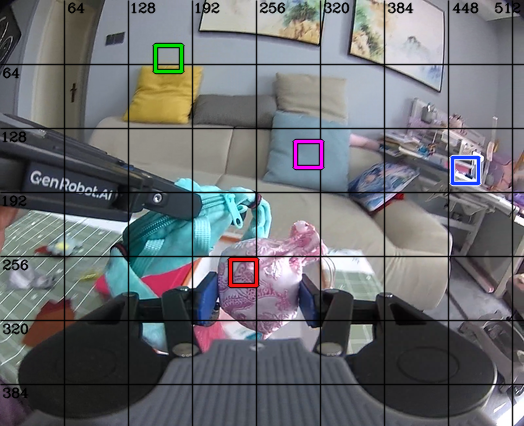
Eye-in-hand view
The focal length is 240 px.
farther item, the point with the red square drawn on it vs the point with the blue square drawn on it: the point with the blue square drawn on it
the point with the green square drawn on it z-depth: 124.7cm
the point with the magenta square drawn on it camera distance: 116.3cm
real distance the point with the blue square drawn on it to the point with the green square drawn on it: 179.9cm
